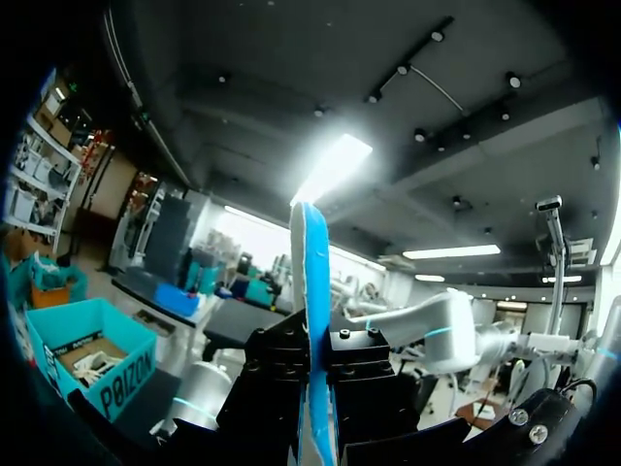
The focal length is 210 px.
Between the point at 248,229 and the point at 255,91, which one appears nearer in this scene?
the point at 255,91

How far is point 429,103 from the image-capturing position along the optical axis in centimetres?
136.2

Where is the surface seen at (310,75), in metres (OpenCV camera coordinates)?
(-0.066, -1.574, 1.514)

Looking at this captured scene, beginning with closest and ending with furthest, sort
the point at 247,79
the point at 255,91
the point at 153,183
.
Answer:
1. the point at 247,79
2. the point at 255,91
3. the point at 153,183

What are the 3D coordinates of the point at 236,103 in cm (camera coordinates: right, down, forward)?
(-102.7, -172.6, 205.3)

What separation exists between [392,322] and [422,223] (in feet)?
11.021

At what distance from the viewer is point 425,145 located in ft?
6.059

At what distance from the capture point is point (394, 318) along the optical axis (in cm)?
44.0

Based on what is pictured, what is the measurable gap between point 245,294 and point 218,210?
2497 millimetres

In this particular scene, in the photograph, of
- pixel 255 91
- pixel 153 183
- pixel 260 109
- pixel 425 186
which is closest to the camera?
pixel 255 91

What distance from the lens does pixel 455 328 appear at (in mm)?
311

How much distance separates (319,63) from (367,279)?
448.9 cm

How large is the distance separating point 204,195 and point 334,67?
3.997 metres

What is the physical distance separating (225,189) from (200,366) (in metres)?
4.441

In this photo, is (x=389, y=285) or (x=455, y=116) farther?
(x=389, y=285)

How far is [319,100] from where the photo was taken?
179.2 cm

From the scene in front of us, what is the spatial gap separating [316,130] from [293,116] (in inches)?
12.90

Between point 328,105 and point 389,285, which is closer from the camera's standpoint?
point 328,105

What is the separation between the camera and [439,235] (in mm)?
3409

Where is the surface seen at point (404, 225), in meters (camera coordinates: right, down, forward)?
(1.640, -0.247, 3.614)

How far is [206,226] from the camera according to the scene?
4198 millimetres

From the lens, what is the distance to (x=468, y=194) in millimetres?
2209

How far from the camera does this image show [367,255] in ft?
15.176
